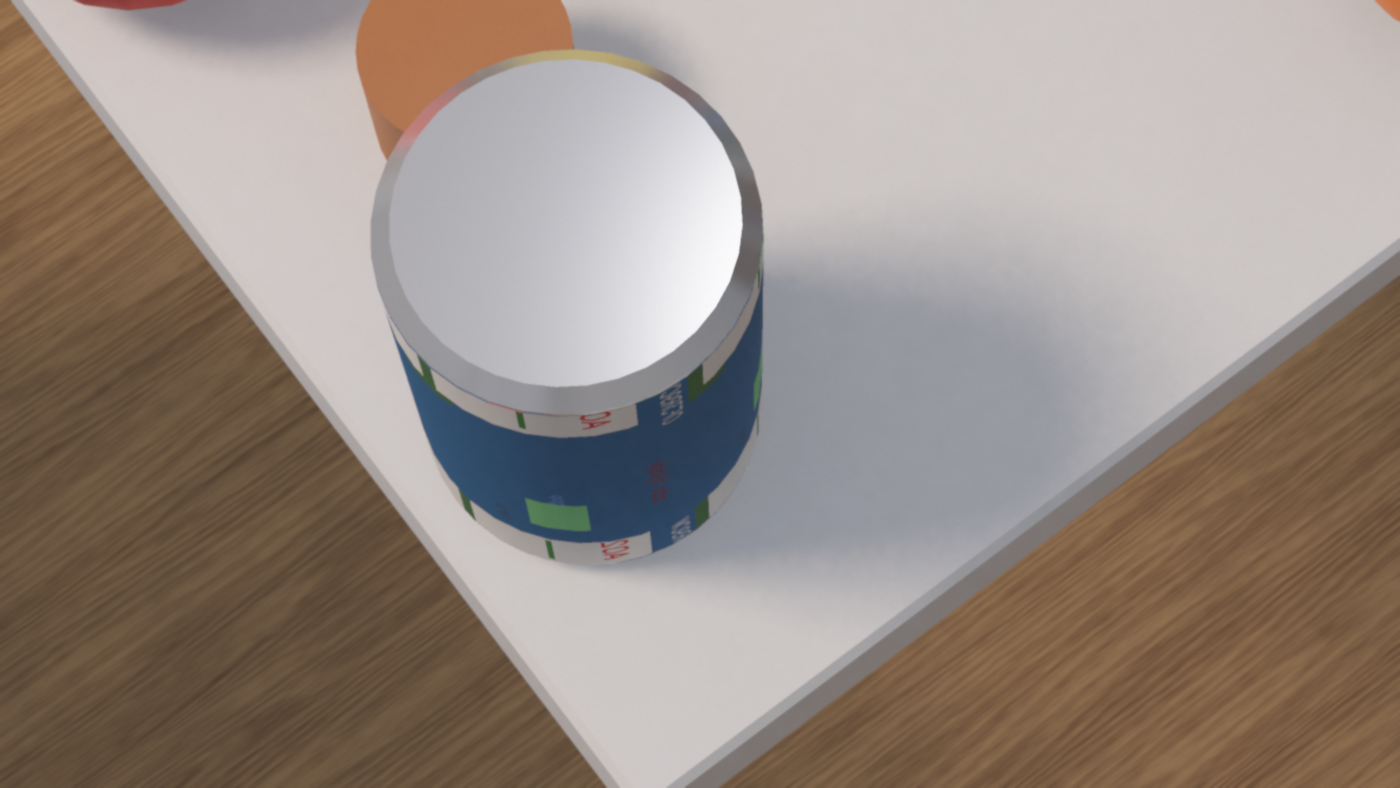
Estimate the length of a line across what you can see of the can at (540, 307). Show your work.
Physical size ≈ 7.2 cm
Endpoints: (384, 307), (762, 307)
Size in the image = 762 - 384 = 378 px
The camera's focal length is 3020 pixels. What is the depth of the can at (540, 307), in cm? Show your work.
Depth = focal length · physical size / size in the image = 3020 · 7.2 / 378 = 57.5 cm
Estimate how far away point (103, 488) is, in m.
1.493
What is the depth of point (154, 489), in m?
1.492
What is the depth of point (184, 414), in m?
1.505
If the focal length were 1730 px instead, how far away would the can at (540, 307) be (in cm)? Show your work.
Depth = focal length · physical size / size in the image = 1730 · 7.2 / 378 = 33.0 cm
